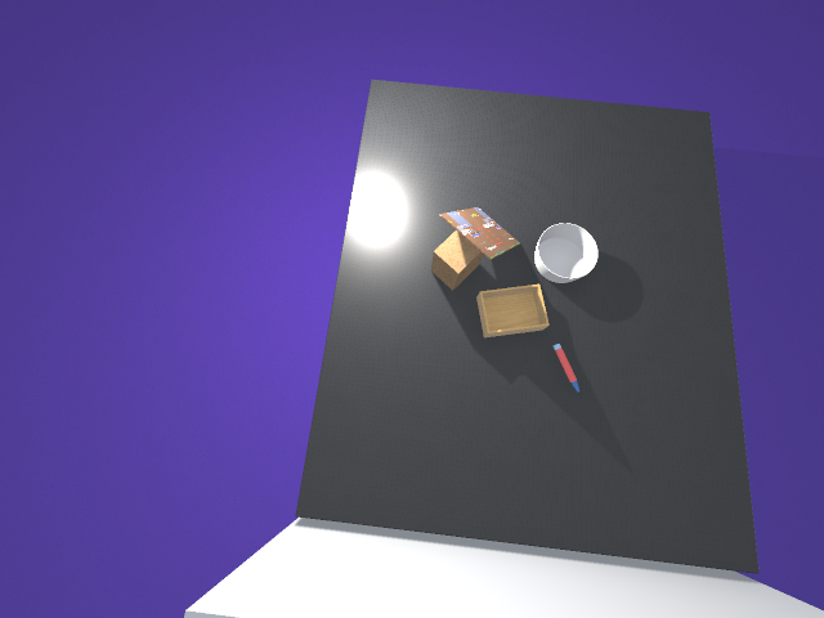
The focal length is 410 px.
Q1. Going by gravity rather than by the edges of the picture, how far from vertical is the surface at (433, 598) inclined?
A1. 0 degrees

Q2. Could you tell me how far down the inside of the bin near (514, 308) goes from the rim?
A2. 44 millimetres

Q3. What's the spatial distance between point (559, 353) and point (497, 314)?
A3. 165 millimetres

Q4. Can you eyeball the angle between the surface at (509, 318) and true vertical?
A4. 90 degrees

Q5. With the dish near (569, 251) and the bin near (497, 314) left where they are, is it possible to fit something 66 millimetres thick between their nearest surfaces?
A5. no

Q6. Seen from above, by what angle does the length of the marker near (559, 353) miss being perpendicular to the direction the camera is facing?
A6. 70 degrees

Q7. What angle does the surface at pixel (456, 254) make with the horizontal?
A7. 0 degrees

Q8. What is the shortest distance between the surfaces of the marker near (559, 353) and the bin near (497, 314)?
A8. 43 millimetres

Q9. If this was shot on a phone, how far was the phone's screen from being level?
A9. 16 degrees

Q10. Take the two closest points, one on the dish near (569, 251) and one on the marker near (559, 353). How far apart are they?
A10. 148 millimetres

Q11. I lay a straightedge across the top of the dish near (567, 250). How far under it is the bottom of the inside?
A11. 55 millimetres

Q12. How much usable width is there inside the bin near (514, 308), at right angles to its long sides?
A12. 90 millimetres

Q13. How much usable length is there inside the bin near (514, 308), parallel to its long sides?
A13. 132 millimetres

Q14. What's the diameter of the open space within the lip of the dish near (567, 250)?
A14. 139 millimetres

